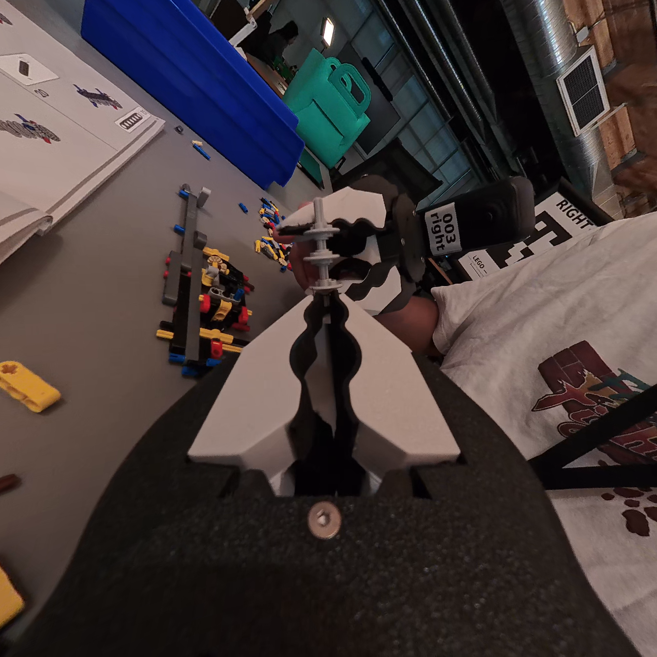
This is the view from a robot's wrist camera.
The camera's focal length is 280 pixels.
The depth at pixel (102,435) is 0.13m.
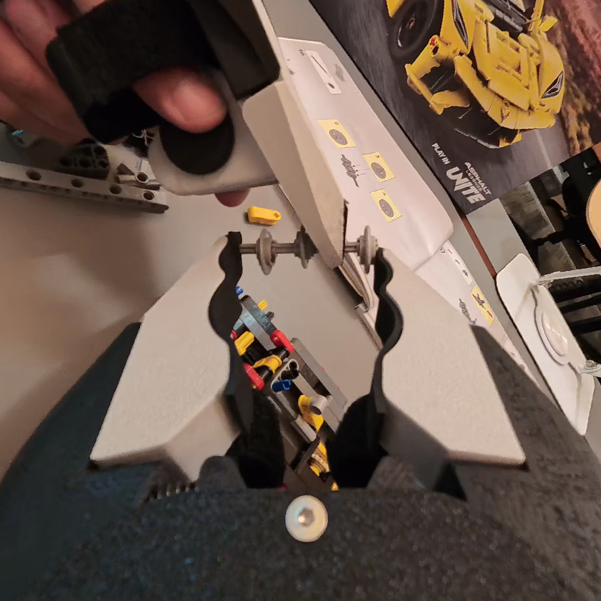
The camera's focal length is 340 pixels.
The depth at pixel (63,401) is 0.07m.
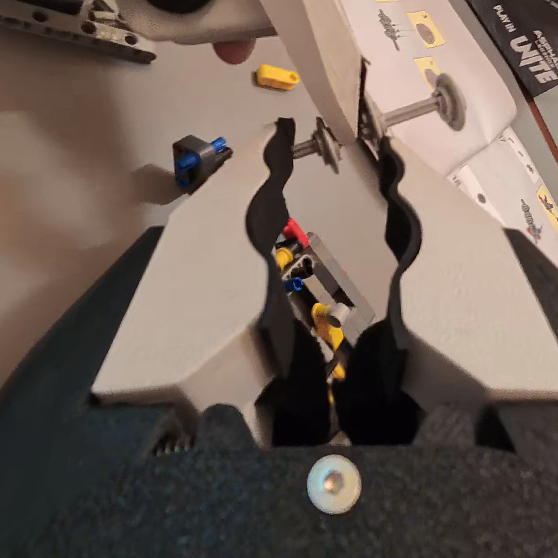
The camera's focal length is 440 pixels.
The depth at pixel (388,1) is 0.28m.
